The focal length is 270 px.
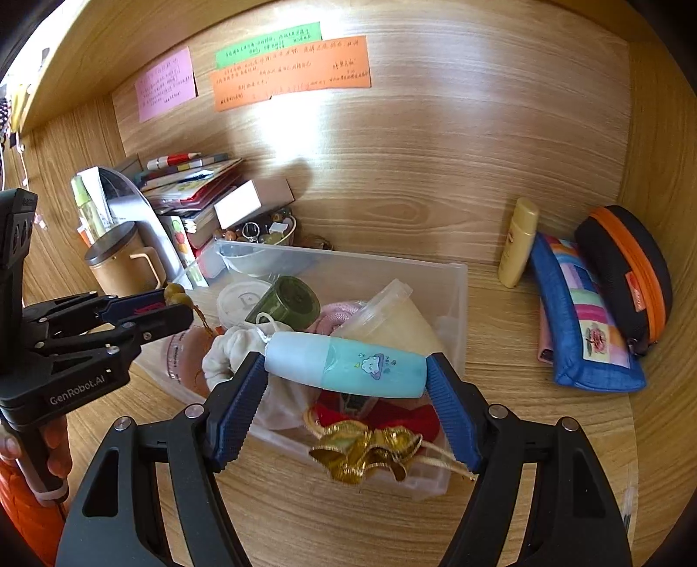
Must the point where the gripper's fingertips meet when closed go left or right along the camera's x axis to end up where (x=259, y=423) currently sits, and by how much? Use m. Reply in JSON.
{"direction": "left", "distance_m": 0.045}

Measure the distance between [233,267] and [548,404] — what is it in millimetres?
359

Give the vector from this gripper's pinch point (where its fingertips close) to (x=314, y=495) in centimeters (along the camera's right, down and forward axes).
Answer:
(-2.2, 10.6, 1.7)

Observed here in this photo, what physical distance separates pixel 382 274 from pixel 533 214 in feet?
0.548

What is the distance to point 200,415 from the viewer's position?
69mm

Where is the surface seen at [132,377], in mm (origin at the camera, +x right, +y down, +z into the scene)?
(-242, 99, 225)

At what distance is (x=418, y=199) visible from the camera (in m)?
0.294

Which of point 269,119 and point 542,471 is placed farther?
point 269,119

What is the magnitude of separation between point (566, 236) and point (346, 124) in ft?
0.989

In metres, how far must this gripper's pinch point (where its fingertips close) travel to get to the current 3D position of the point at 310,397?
0.030

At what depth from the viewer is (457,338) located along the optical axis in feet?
0.487

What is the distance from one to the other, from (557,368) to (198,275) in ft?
1.332

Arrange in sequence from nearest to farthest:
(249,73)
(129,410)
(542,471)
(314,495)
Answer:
(542,471) < (314,495) < (129,410) < (249,73)

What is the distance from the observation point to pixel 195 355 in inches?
7.09

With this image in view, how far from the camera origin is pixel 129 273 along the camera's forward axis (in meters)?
0.257

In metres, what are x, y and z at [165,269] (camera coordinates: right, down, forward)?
(-0.250, -0.029, 0.317)

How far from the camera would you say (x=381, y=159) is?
0.277 metres

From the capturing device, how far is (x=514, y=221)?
23.8cm

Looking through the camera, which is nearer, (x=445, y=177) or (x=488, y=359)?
(x=488, y=359)

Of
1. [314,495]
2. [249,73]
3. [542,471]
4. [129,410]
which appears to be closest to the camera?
[542,471]

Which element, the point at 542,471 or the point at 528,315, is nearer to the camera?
the point at 542,471

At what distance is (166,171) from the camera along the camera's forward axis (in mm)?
295

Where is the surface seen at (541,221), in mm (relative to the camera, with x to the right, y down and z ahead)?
(240, -83, 255)

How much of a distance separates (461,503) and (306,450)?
0.123 meters

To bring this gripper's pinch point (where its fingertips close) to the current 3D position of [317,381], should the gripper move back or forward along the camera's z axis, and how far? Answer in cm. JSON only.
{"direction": "back", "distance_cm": 2.1}

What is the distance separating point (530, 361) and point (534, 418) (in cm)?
5.9

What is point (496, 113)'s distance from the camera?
200 mm
